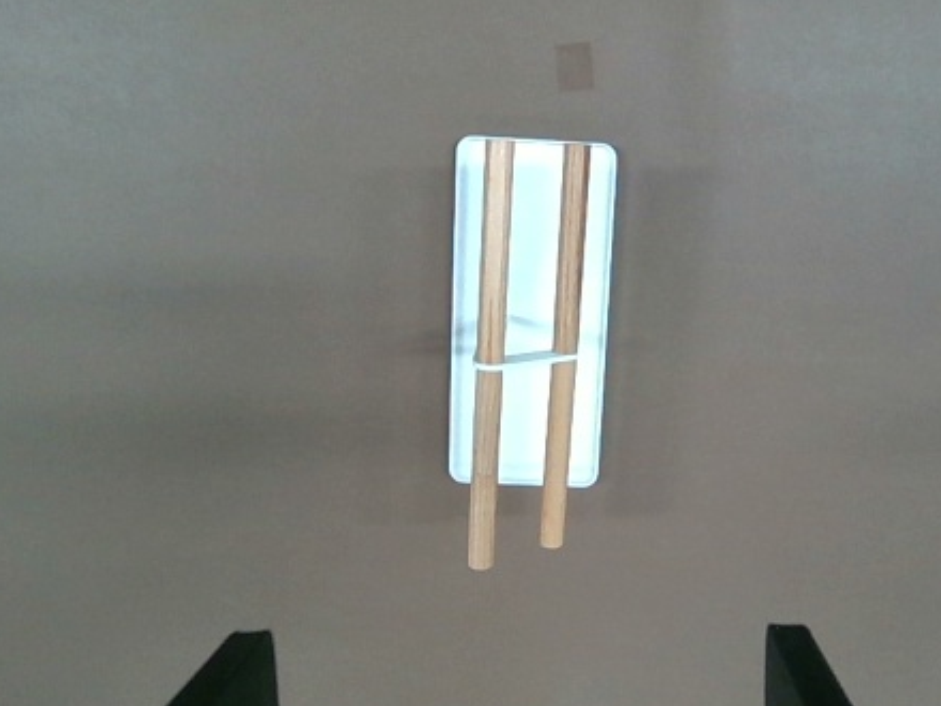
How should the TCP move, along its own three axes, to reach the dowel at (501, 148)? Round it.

In the end effector's own frame, reaching the dowel at (501, 148) takes a move of 1 in to the left, 5 in up and 10 in forward.

